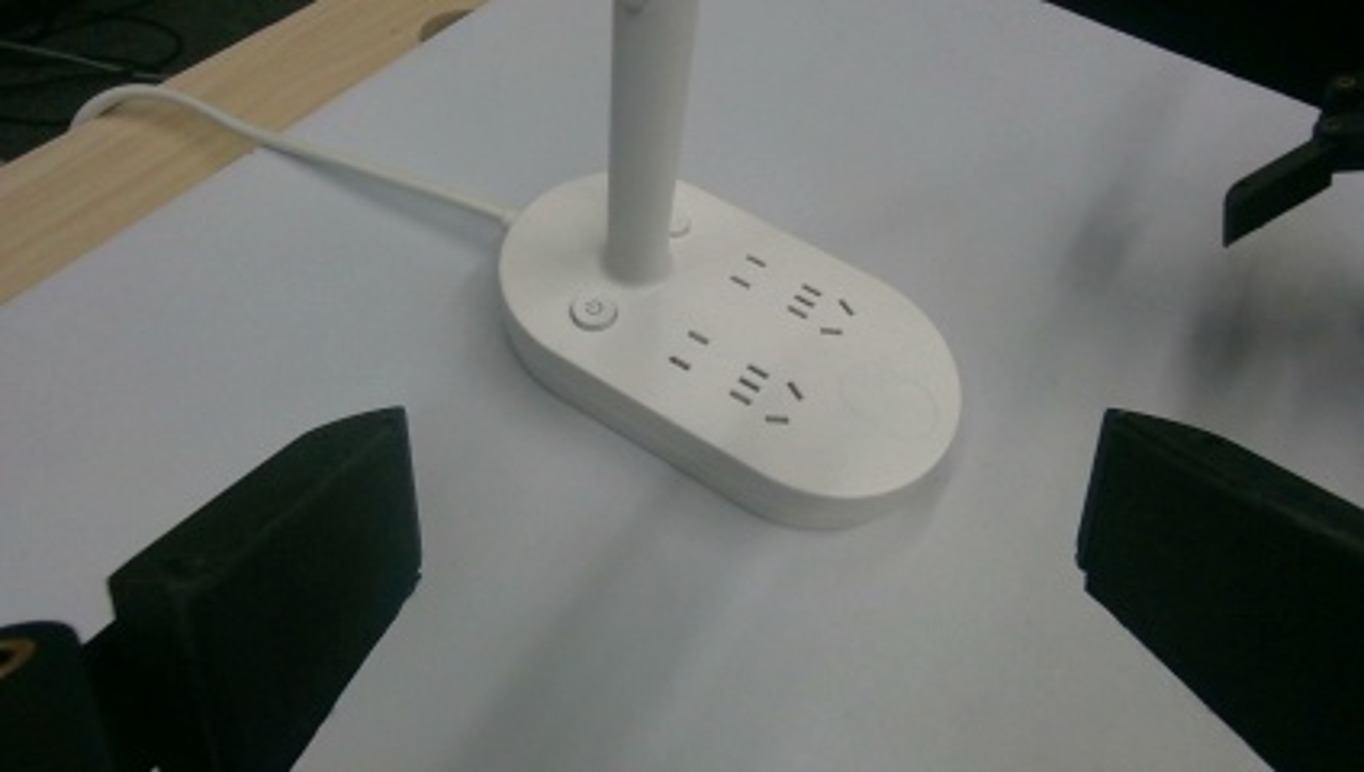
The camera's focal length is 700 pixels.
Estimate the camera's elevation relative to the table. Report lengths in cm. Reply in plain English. The camera is at 23.5 centimeters.
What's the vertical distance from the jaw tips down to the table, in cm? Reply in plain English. The drop is 13.4 centimeters.
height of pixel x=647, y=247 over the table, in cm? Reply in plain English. It's 5.0 centimeters up.
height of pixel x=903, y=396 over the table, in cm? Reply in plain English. It's 3.1 centimeters up.
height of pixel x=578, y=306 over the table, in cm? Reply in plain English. Its height is 3.3 centimeters.
